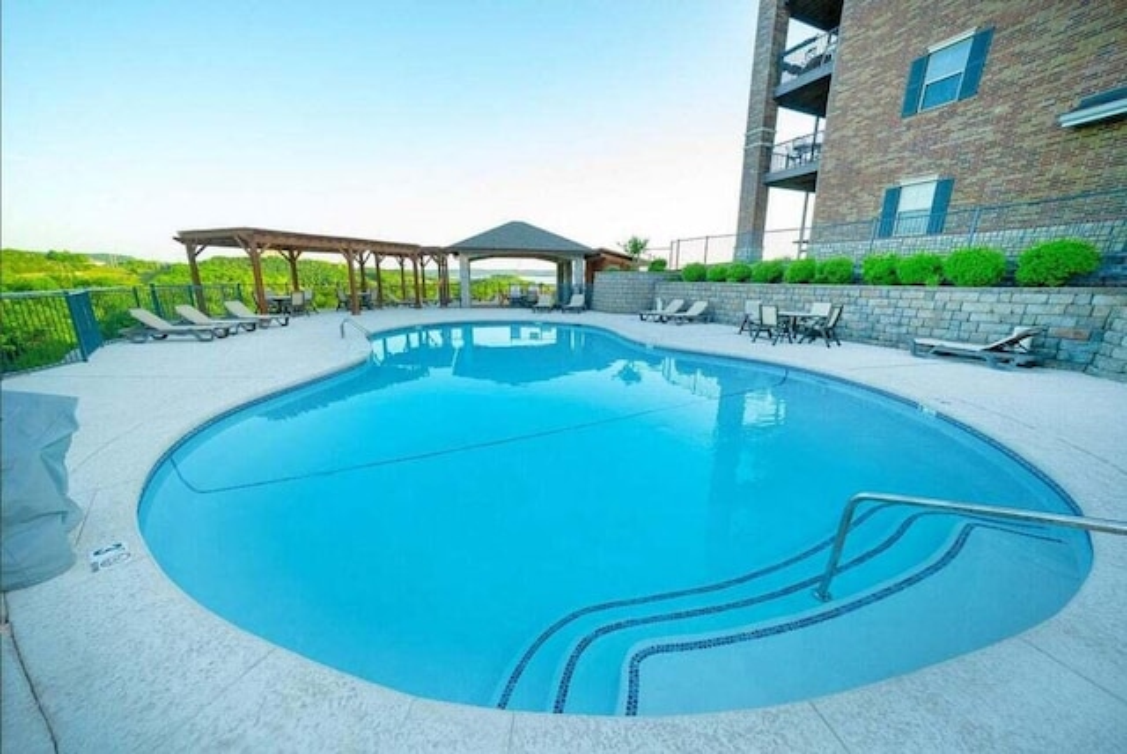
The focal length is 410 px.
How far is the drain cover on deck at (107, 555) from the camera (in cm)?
243.0
